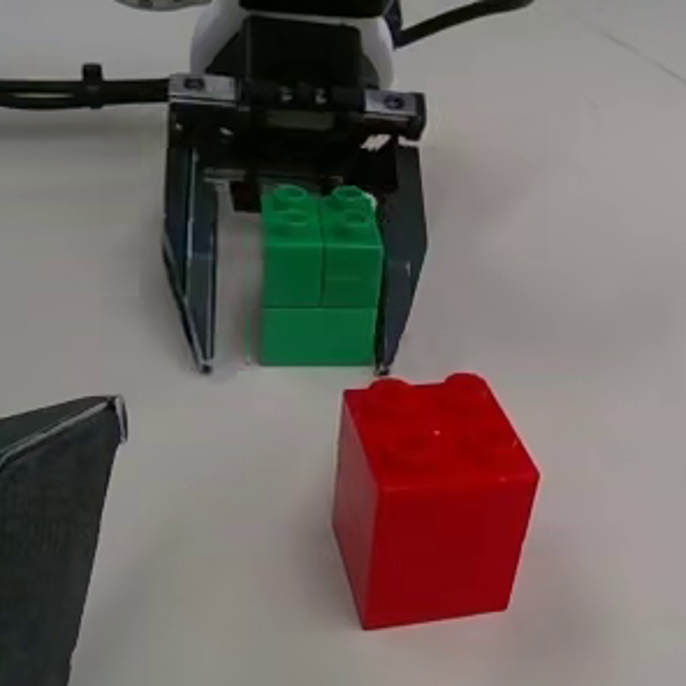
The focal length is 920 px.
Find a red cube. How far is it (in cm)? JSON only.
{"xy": [436, 476], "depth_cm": 16.4}
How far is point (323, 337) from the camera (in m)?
0.251
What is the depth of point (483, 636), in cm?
18.7
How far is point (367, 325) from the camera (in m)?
0.250
